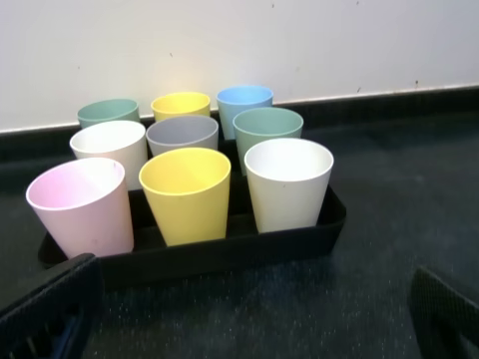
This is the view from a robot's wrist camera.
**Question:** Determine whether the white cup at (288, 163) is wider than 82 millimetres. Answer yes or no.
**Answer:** No.

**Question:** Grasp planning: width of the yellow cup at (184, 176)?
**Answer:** That'd be about 62 millimetres.

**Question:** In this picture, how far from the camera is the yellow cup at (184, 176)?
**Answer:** Somewhere near 290 millimetres.

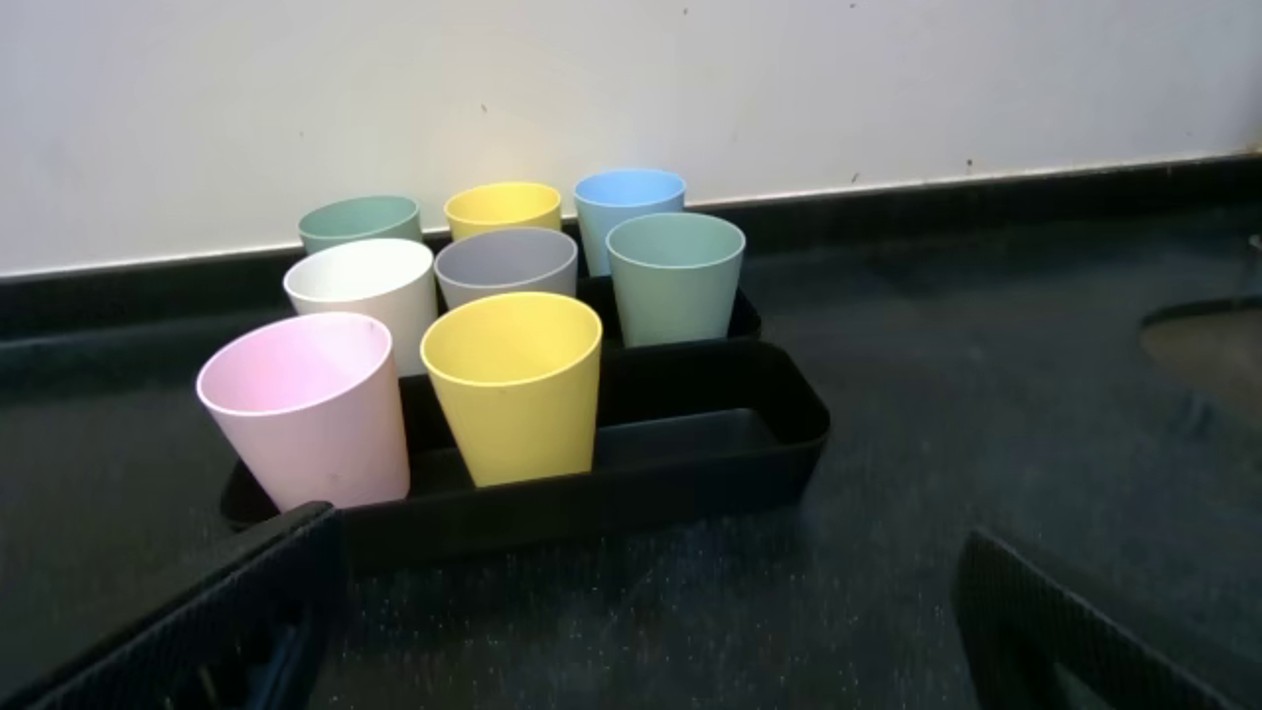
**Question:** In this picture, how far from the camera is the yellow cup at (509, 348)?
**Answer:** Somewhere near 290 millimetres.

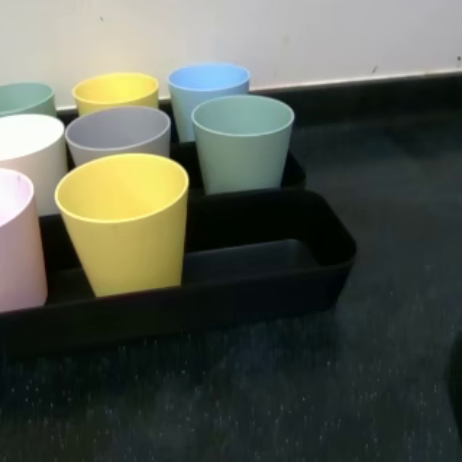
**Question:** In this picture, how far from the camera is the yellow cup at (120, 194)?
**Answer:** Somewhere near 289 millimetres.

